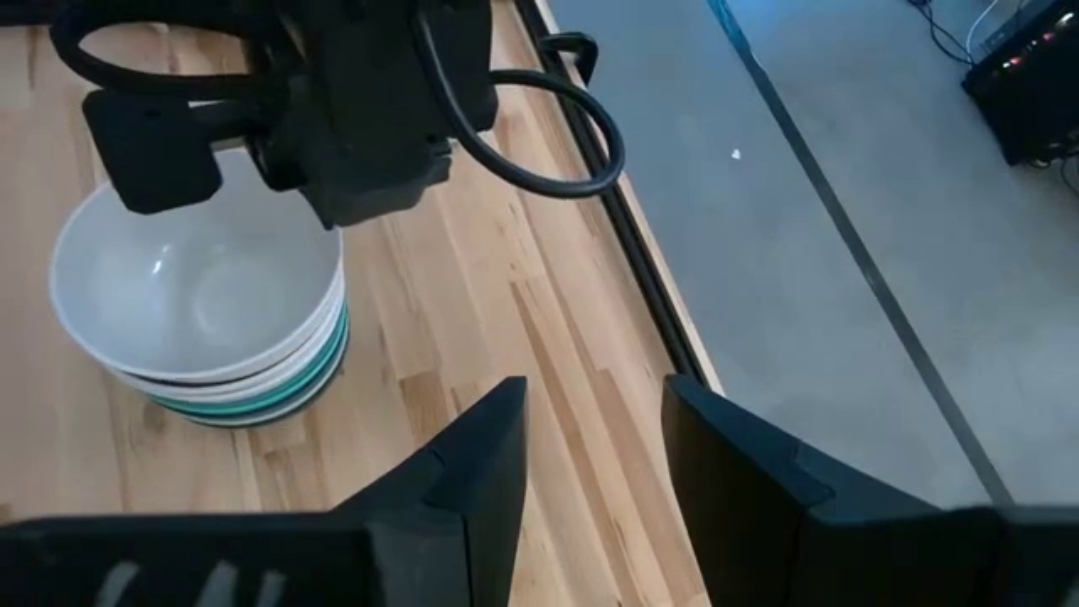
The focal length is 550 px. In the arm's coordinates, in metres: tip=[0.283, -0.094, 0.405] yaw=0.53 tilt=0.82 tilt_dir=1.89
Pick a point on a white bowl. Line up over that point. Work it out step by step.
White bowl: at (189, 287)
Spot straight below the gripper: (458, 524)
Offset right in the picture ~ -0.204 m
Offset up in the picture ~ 0.140 m
Picture right, in the arm's axes = (cos(yaw), sin(yaw)) = (cos(0.53), sin(0.53)) = (0.863, 0.506)
Picture up, in the arm's axes = (-sin(yaw), cos(yaw)) = (-0.506, 0.863)
Move = offset right * picture right + offset up * picture up = -0.204 * (0.863, 0.506) + 0.140 * (-0.506, 0.863) = (-0.247, 0.018) m
Goal = tip + move = (0.283, -0.094) + (-0.247, 0.018) = (0.036, -0.076) m
Distance to move = sqrt((-0.247)**2 + 0.018**2) = 0.248 m
Lined up already (within 0.02 m)? 0.248 >= 0.02, so no
